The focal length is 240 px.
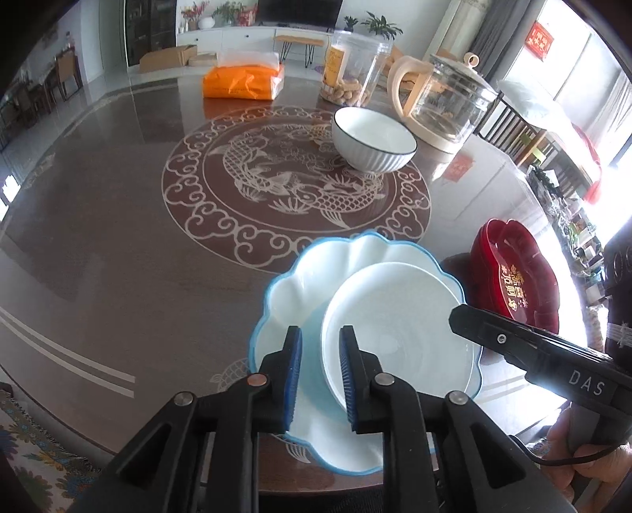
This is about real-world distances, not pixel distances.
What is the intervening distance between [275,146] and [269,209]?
11.5 cm

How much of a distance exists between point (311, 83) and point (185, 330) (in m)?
0.55

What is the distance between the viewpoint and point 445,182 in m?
0.34

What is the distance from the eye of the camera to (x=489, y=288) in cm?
20.7

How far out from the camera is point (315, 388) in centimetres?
14.3

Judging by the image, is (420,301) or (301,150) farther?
(301,150)

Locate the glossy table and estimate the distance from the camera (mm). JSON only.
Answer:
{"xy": [118, 236], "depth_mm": 192}

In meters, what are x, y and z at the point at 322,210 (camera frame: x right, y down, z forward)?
(0.003, -0.066, 0.256)

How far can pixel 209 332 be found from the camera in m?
0.18

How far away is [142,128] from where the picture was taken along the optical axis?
10.88 inches

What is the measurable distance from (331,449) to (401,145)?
1.112 ft

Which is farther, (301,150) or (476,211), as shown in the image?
(476,211)

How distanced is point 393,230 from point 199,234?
20.7cm

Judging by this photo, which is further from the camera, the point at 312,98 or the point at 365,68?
the point at 312,98

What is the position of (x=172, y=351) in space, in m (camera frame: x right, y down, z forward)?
(-0.119, 0.064, 0.163)

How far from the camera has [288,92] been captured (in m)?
0.39

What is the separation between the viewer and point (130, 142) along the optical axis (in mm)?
257

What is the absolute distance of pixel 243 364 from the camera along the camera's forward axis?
0.567 ft

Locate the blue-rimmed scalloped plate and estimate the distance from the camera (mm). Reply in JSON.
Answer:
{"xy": [300, 276], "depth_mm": 165}

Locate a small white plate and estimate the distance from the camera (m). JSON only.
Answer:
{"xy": [395, 327], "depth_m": 0.174}
